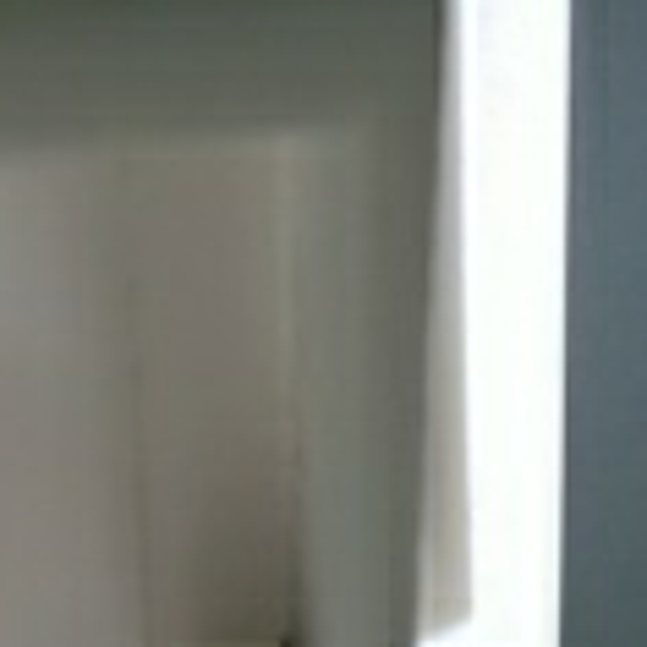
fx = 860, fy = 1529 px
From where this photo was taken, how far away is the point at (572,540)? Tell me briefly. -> Around 222 mm.
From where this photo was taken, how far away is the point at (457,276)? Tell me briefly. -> Around 156 mm.
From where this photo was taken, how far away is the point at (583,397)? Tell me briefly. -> Around 213 mm.
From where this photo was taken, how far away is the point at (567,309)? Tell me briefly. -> Around 206 mm.
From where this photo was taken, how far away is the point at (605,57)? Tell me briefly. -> Around 193 mm.
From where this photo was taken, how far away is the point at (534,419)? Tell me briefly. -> Around 174 mm.
